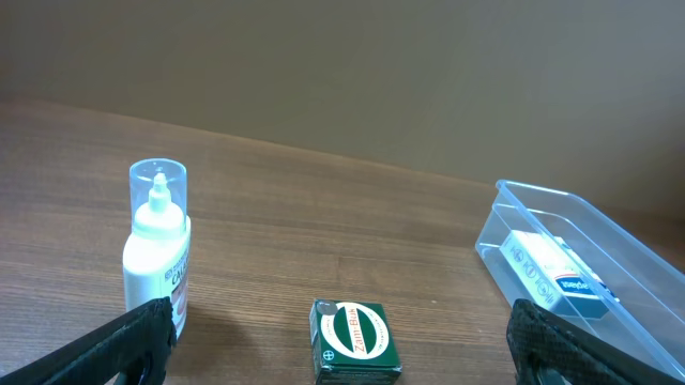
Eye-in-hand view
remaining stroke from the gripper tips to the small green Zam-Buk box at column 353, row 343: 11.2 centimetres
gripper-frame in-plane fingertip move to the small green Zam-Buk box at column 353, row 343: right: 0.8 centimetres, then down: 14.3 centimetres
